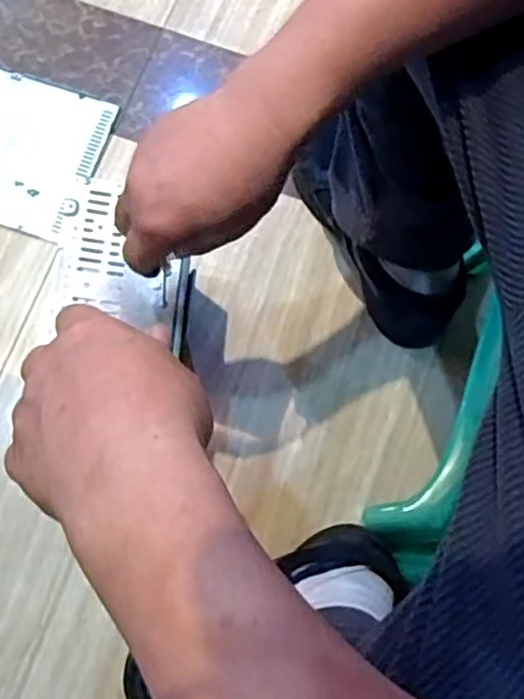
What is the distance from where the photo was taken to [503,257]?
1.263 ft

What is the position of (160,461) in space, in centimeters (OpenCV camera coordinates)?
(-3.5, 3.8, 23.4)

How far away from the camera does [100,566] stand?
0.23 meters

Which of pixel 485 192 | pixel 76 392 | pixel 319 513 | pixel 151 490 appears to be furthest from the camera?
pixel 319 513

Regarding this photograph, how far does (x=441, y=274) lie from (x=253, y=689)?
0.50m

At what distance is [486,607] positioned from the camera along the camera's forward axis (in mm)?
314

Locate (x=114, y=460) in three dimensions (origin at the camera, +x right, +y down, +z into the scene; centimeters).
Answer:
(-5.2, 3.8, 23.6)

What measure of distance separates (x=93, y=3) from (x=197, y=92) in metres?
0.17

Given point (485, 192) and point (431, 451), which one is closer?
point (485, 192)

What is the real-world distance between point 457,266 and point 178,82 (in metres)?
0.39

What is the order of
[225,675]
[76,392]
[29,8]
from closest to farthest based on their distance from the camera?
[225,675] < [76,392] < [29,8]

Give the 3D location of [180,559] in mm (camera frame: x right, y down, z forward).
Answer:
(-26, 66, 217)

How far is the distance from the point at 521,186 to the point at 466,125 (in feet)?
0.16

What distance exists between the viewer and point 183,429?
0.808 feet

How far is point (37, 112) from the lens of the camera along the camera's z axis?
0.76 m

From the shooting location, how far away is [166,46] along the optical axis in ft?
2.60

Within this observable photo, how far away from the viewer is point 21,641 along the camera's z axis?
25.32 inches

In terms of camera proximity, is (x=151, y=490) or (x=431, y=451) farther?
(x=431, y=451)

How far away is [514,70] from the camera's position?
38.7 centimetres

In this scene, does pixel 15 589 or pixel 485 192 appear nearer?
pixel 485 192

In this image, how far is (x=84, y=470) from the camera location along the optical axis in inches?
9.47

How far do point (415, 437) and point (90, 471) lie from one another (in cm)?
52.2

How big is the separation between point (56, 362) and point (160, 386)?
0.06m
